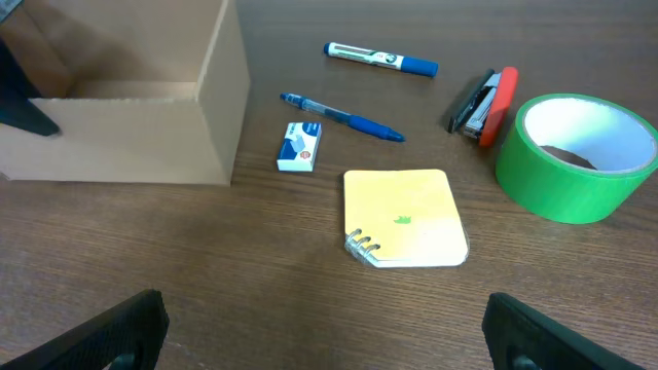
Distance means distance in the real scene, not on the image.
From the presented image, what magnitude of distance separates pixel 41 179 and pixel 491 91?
1.378ft

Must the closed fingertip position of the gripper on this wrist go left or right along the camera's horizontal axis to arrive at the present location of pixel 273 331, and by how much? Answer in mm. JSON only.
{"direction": "left", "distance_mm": 32}

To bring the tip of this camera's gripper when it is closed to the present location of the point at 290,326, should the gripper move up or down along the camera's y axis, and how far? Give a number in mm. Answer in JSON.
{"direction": "down", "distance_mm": 55}

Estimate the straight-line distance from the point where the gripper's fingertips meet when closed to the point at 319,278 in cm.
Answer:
13.8

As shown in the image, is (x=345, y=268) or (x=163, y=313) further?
(x=345, y=268)

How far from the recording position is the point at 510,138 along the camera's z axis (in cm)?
25.1

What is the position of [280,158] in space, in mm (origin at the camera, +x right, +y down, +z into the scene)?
(-40, -22, 288)

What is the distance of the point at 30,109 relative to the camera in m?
0.21

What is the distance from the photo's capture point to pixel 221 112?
26.2 centimetres

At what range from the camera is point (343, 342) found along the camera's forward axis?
0.20m

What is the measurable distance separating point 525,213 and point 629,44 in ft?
1.01

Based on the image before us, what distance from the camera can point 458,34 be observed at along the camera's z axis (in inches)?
17.10

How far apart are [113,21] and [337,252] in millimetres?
308

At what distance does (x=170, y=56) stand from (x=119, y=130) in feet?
0.51

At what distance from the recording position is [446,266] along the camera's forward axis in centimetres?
22.7

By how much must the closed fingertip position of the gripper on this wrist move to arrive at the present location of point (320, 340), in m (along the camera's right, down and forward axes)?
(-0.003, 0.061, 0.108)

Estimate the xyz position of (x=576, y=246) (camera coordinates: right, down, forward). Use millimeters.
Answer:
(174, 43, 229)

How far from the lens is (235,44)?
30.6cm

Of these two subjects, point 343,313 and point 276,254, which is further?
point 276,254

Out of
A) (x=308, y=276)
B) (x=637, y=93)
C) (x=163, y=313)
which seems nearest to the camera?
(x=163, y=313)

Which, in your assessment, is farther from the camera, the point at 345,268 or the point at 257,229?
the point at 257,229

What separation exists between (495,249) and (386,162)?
0.11 metres

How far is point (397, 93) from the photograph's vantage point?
360 mm

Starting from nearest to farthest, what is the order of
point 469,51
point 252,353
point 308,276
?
point 252,353
point 308,276
point 469,51

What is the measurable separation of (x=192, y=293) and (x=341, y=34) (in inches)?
14.94

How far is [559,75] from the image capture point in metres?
0.36

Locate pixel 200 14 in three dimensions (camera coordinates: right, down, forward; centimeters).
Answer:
(-11.8, -16.0, 31.3)
